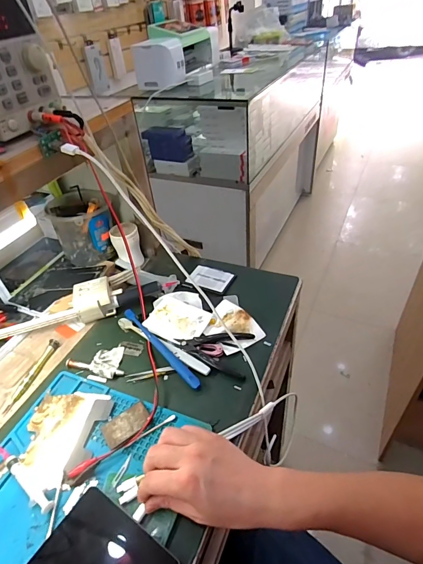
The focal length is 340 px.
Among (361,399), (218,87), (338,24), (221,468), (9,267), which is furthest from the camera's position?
(338,24)

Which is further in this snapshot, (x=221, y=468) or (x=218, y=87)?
(x=218, y=87)

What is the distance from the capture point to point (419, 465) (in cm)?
103.6

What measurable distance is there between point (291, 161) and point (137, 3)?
1279 mm

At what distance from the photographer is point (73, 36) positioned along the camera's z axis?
1.61m

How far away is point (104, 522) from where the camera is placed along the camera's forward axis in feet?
1.17

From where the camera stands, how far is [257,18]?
1786mm

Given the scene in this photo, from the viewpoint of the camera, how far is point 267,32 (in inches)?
68.57

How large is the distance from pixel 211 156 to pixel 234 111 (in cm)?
17.6

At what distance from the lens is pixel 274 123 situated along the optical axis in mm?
1351

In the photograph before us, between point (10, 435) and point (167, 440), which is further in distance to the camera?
point (10, 435)

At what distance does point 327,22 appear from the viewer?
2.30 metres

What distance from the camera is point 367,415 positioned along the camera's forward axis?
1.25 meters

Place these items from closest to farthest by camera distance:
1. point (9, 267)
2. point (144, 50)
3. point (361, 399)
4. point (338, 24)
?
point (9, 267) → point (144, 50) → point (361, 399) → point (338, 24)

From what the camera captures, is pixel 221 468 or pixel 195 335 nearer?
pixel 221 468

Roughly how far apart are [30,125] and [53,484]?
0.44m

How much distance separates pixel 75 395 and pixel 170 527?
21.7 cm

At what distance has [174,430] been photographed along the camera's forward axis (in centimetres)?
38.1

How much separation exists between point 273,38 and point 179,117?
60.0 centimetres

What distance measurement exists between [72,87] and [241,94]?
2.894 ft

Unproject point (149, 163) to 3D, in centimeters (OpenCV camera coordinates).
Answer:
(-24.7, -47.3, 136.6)

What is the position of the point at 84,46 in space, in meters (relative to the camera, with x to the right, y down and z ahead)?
(-0.626, -1.158, 1.667)

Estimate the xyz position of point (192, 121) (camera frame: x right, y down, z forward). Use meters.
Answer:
(-0.100, -0.854, 1.818)
